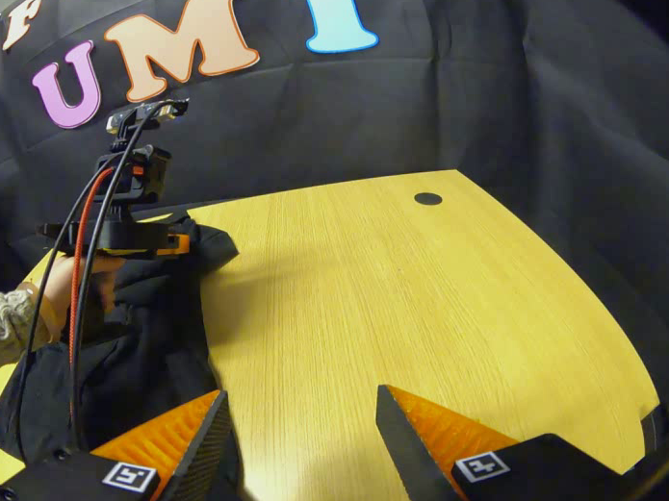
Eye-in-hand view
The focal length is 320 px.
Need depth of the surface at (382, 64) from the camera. Maybe 60.8 cm.
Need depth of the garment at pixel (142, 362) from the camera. Maybe 28.2 cm.
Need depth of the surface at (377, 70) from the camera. Maybe 61.7 cm.
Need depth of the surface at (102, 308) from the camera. Maybe 22.3 cm.
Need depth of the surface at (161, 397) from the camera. Maybe 24.2 cm.
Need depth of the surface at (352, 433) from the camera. Maybe 21.3 cm.
